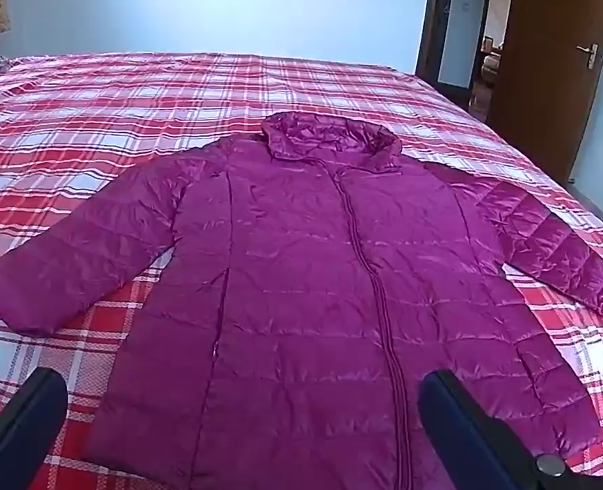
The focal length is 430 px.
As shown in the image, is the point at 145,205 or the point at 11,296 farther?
the point at 145,205

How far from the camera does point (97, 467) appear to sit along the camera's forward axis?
0.816 feet

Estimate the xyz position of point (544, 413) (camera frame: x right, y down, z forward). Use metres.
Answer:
(0.231, 0.153, 0.325)

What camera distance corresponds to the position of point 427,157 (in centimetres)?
78.7

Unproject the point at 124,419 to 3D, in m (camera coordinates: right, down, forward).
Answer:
(-0.126, 0.129, 0.272)

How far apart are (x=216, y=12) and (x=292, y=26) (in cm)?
45.4

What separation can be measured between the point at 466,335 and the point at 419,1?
2553mm

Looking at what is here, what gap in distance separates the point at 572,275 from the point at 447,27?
425.0 centimetres

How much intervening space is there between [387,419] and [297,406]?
7.2 centimetres

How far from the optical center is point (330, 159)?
0.69 meters

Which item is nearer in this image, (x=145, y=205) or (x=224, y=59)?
(x=145, y=205)

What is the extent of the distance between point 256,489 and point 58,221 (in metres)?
0.39

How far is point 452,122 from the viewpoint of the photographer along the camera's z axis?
1.05m

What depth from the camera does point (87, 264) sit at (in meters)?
0.39

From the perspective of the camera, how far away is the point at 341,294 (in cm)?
40.6

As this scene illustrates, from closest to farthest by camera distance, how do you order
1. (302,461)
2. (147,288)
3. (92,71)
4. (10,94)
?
(302,461) → (147,288) → (10,94) → (92,71)

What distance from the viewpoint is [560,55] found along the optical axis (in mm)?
2114

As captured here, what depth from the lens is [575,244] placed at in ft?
1.77

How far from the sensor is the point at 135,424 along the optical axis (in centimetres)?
27.2

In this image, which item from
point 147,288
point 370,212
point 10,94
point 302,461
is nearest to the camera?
point 302,461

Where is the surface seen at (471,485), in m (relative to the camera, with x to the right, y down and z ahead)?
(0.039, 0.052, 0.077)

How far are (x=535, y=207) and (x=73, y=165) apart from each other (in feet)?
2.37

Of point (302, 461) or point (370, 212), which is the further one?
point (370, 212)
